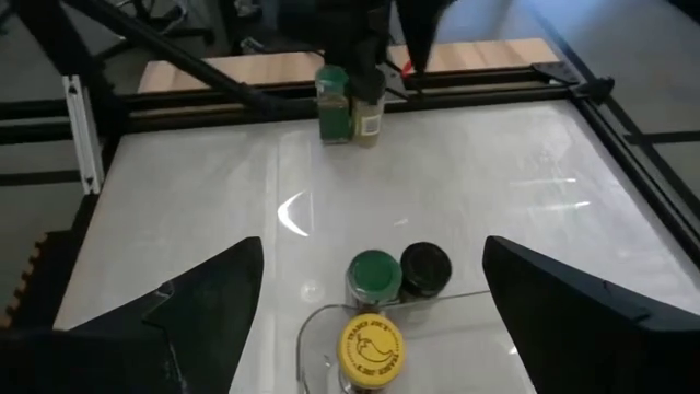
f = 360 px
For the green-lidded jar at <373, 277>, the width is 45 millimetres.
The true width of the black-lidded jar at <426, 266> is 41 millimetres.
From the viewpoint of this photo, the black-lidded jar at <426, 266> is 301 millimetres away.
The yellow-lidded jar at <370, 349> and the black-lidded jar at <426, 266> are 86 millimetres apart.
